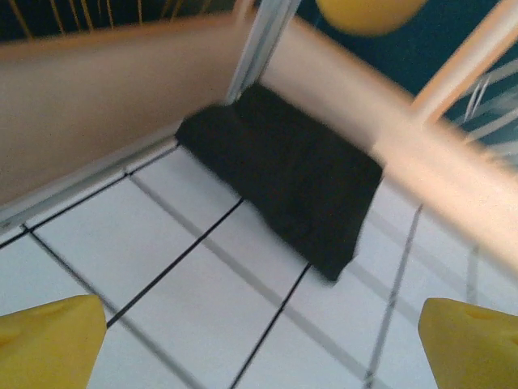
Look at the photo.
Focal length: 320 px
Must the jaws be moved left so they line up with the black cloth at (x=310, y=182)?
no

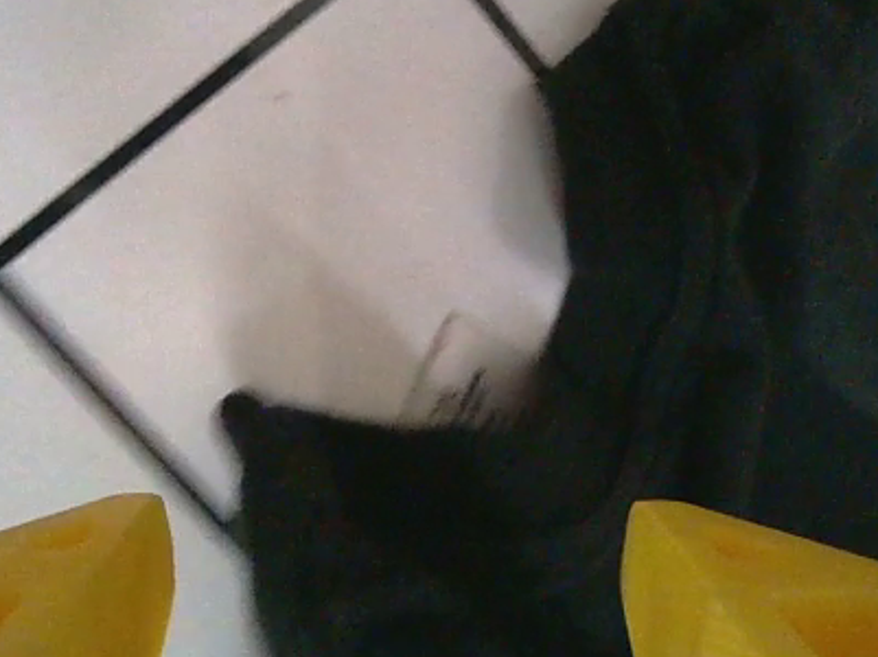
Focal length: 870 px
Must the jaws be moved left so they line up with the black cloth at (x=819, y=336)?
no

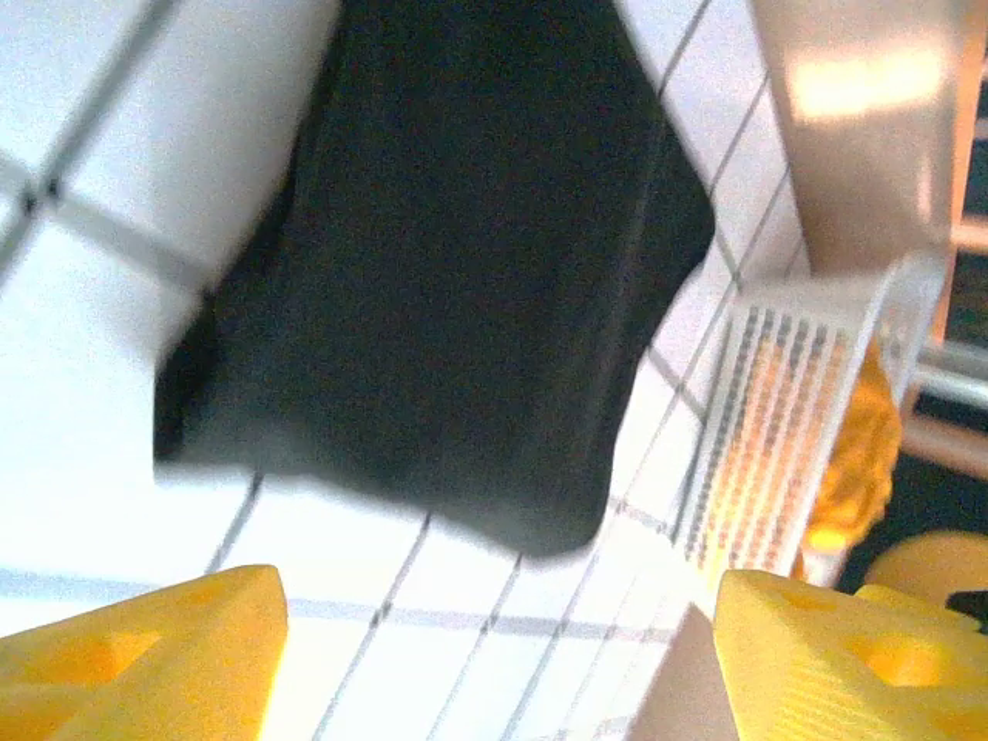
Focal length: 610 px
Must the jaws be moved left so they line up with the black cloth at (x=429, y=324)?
yes

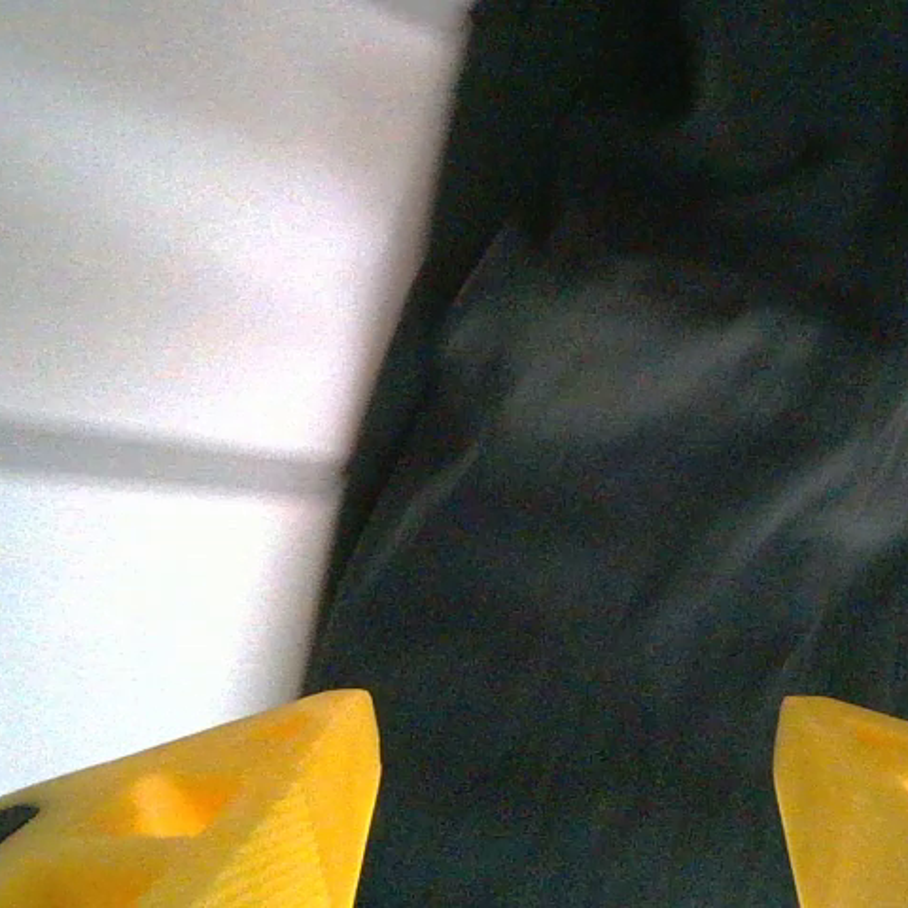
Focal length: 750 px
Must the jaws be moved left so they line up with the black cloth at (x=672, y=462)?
no

